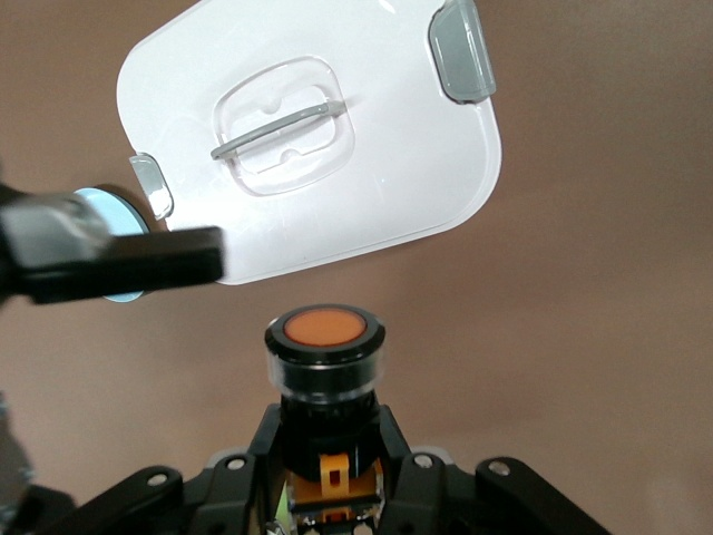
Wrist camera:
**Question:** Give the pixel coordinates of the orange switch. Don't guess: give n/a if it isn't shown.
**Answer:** (325, 368)

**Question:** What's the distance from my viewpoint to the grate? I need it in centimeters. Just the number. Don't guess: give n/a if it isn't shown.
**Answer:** n/a

